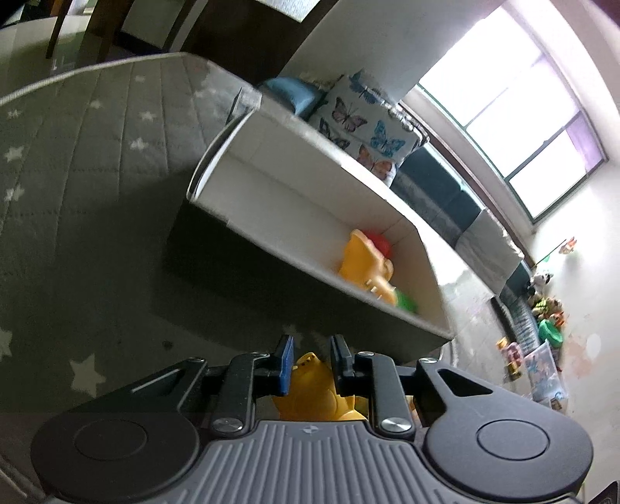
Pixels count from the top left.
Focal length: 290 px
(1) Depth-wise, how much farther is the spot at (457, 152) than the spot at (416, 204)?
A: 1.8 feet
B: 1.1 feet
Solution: B
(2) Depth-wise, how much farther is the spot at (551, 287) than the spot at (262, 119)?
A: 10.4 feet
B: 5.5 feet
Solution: B
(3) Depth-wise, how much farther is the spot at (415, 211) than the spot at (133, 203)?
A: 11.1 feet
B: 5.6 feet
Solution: B
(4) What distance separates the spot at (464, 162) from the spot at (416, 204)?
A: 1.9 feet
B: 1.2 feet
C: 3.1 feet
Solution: C
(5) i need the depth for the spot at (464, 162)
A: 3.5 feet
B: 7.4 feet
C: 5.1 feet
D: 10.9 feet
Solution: B
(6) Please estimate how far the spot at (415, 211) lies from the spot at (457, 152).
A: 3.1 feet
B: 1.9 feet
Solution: A
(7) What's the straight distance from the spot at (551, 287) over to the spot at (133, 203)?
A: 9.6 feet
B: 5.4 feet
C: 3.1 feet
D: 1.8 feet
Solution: A
